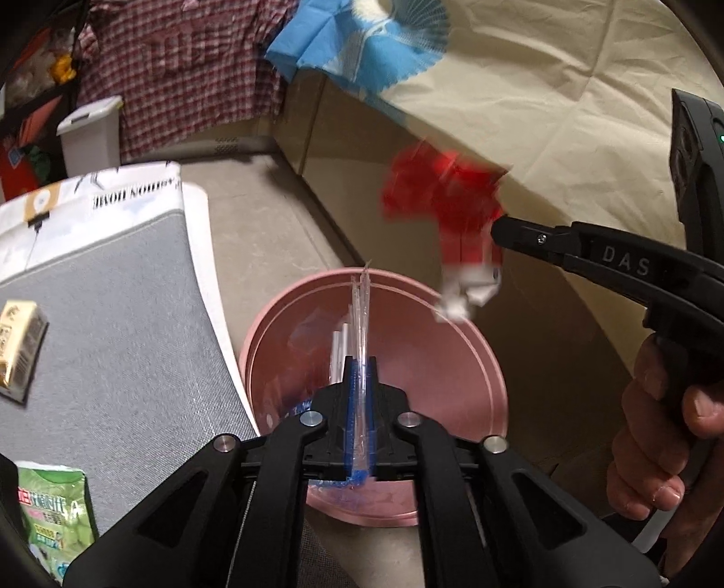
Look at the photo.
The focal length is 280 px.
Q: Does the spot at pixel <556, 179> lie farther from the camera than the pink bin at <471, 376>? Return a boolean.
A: false
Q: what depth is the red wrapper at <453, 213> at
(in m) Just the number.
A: 0.163
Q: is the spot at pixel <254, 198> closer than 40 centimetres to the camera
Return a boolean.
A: false
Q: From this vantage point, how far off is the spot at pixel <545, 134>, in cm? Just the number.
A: 18.7
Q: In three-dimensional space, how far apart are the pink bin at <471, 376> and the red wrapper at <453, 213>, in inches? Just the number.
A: 7.9
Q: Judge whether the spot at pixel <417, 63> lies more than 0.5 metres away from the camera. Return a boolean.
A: false
